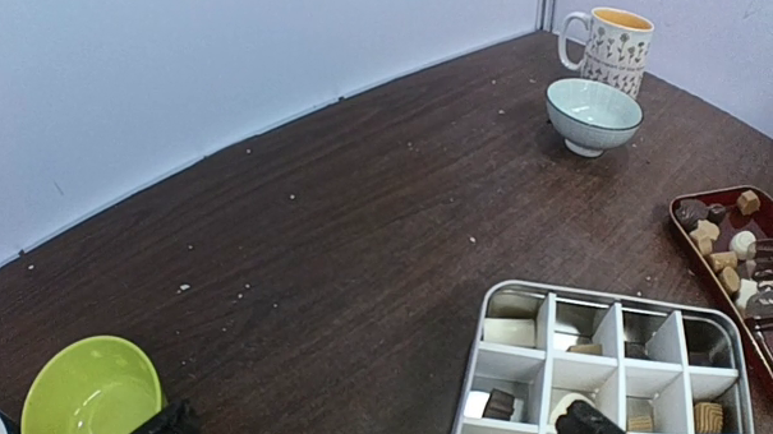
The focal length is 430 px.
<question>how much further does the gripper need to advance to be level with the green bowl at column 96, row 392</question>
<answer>about 105 millimetres</answer>
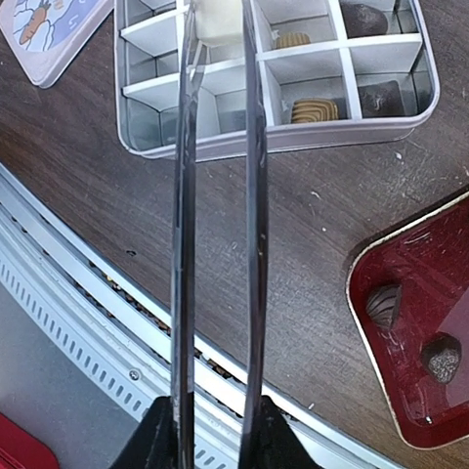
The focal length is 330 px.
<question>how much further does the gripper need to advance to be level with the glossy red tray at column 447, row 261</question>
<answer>about 89 millimetres</answer>
